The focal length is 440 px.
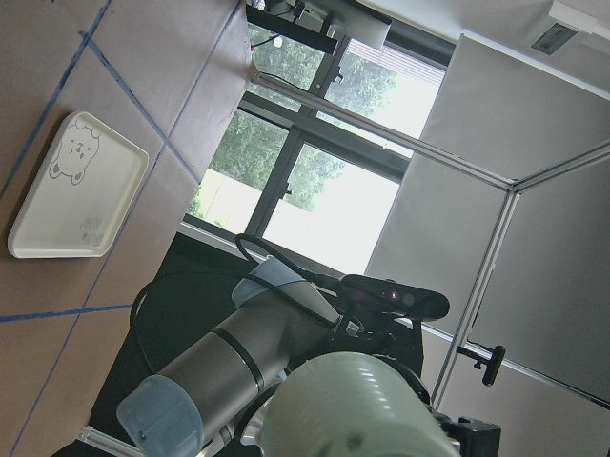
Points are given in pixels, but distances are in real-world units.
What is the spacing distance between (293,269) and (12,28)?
1.252ft

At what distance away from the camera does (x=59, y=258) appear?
2.415 feet

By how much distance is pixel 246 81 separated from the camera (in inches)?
54.65

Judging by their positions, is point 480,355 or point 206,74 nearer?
point 206,74

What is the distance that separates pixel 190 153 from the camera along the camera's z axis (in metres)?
1.162

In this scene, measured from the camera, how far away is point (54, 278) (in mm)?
749

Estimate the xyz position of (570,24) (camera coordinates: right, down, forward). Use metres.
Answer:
(1.354, -1.059, 2.251)

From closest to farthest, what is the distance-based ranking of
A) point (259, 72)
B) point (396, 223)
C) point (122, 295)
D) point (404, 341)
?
point (404, 341) < point (122, 295) < point (259, 72) < point (396, 223)

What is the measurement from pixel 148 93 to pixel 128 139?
9.8 cm

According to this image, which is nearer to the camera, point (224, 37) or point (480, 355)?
point (224, 37)

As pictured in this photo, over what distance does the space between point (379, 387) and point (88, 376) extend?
3.571 ft

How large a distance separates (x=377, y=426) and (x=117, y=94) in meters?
0.668

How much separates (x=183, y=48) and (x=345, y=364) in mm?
782

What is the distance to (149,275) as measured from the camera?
1264mm

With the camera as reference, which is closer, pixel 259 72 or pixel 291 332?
pixel 291 332

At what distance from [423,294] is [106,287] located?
2.714ft

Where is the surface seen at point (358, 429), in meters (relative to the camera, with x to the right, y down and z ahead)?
(0.025, 0.092, 0.205)

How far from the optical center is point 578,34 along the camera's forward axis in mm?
2346

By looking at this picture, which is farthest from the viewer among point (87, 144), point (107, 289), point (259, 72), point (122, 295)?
point (259, 72)

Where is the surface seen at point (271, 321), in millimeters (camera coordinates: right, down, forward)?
(-33, 87, 425)

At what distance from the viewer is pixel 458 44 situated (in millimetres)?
2757

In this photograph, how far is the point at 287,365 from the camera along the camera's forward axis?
42.6cm

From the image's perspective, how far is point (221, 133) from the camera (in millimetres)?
1373
